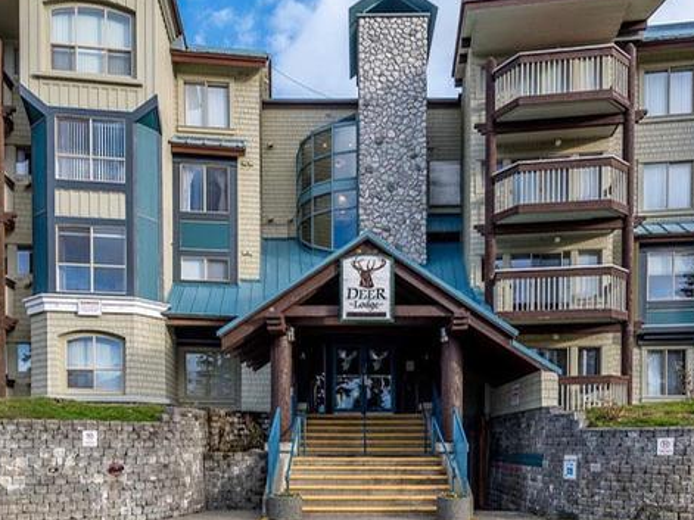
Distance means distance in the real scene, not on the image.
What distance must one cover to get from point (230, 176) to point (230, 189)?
419mm

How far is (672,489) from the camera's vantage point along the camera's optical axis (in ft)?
38.5

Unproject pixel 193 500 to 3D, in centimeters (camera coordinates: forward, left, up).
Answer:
(1436, 340, -535)

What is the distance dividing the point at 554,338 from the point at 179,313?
10.9 metres

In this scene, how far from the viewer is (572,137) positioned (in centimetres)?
1915

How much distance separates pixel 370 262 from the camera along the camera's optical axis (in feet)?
47.2

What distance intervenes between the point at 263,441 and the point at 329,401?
8.60ft

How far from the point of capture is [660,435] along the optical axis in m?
12.0

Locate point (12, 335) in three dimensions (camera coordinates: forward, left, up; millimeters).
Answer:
(18477, 9464, -2127)

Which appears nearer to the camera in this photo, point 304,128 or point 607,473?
point 607,473

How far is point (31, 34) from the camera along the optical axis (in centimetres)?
1761

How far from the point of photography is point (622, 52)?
17612mm

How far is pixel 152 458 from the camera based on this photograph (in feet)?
44.2

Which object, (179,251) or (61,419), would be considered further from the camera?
(179,251)

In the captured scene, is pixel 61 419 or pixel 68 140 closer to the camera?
pixel 61 419

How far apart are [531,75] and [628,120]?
2998mm

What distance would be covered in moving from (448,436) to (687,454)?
498 cm

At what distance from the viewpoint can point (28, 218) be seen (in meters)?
19.1

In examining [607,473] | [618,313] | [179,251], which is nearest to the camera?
[607,473]

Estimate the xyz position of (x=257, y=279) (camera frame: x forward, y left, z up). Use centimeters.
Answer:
(2014, 282, -60)

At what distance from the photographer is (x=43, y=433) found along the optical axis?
41.5 feet

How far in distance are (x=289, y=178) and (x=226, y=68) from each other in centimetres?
408

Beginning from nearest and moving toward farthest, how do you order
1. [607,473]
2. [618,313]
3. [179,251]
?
1. [607,473]
2. [618,313]
3. [179,251]
